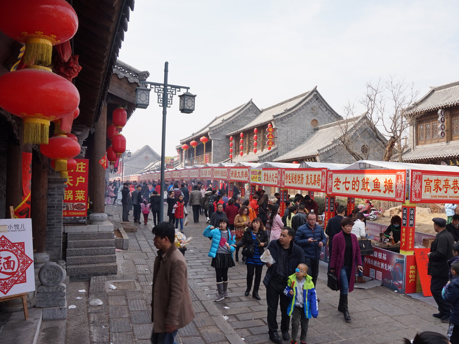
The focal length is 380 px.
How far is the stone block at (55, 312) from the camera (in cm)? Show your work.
Opposite edges: (42, 314), (66, 312)
True size ≈ 32.6 cm
Size in the image = √((66 − 42)² + (314 − 312)²) = 24 px
Depth = focal length × true size / size in the image = 380 × 32.6 / 24 = 516.2 cm
